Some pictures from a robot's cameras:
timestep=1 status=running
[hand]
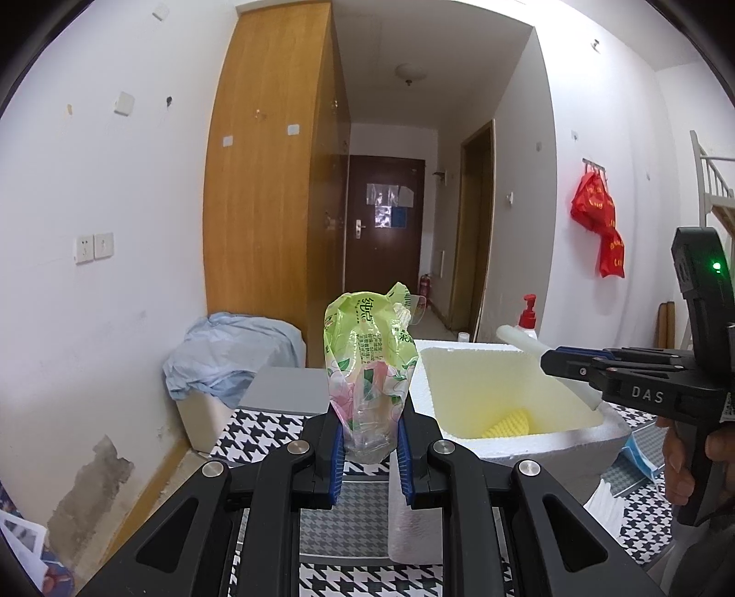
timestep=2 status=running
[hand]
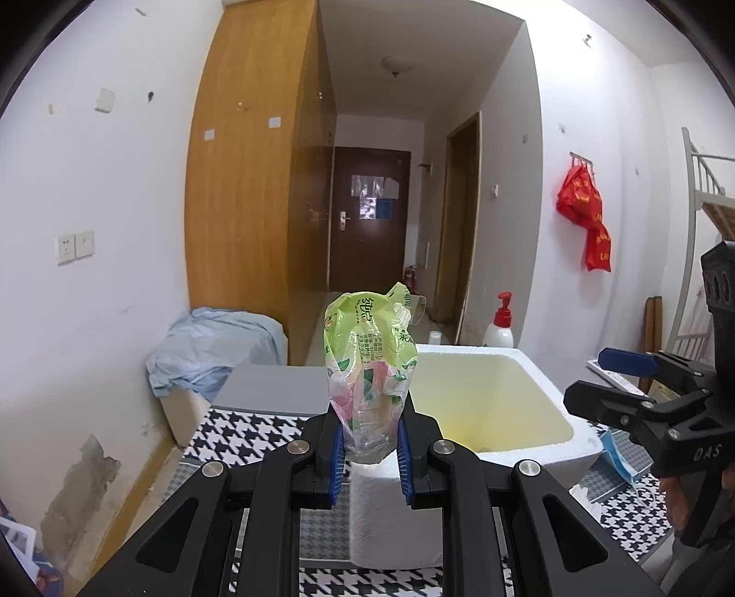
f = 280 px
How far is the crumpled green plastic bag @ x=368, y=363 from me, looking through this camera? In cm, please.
~11 cm

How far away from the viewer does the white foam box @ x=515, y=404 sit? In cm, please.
~25 cm

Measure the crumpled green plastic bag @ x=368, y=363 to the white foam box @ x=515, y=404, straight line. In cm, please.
~22 cm

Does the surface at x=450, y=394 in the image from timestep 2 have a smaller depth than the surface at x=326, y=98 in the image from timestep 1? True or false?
True

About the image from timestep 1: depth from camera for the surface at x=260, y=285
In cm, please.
~139 cm

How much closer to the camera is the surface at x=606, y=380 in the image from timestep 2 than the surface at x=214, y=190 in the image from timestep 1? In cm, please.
71 cm

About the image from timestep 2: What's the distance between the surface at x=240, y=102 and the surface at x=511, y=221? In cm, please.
~169 cm

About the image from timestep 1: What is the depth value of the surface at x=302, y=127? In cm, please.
~114 cm

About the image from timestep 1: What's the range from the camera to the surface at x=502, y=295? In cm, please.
~185 cm

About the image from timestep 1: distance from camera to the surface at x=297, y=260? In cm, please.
~136 cm

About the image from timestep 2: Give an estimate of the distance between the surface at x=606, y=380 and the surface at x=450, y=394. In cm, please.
~54 cm

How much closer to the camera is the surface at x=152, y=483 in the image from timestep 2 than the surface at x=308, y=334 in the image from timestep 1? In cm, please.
68 cm

